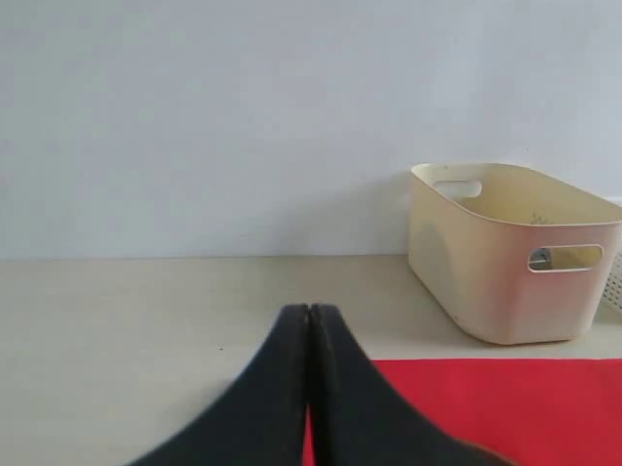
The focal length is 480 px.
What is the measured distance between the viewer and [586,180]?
2.311 ft

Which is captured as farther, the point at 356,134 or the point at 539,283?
the point at 356,134

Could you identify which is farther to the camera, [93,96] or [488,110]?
[488,110]

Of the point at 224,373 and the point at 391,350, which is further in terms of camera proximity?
the point at 391,350

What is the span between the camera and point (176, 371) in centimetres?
46.7

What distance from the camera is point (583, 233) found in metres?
0.464

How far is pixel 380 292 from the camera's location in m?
0.619

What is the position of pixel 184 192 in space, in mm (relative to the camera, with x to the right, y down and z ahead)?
(-174, -55, 660)

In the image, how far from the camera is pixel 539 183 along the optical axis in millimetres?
637

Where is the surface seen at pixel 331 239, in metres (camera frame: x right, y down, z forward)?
(0.030, 0.010, 0.709)

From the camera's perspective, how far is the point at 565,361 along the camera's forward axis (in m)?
0.482

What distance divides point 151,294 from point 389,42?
0.433m

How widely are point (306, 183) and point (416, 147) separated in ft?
0.523

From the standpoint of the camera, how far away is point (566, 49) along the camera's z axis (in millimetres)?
623

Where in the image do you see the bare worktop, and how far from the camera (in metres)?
(116, 320), 0.545 metres

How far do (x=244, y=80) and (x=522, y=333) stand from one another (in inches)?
17.22

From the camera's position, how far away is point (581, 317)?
1.686 feet

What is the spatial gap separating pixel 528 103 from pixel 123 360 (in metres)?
0.588
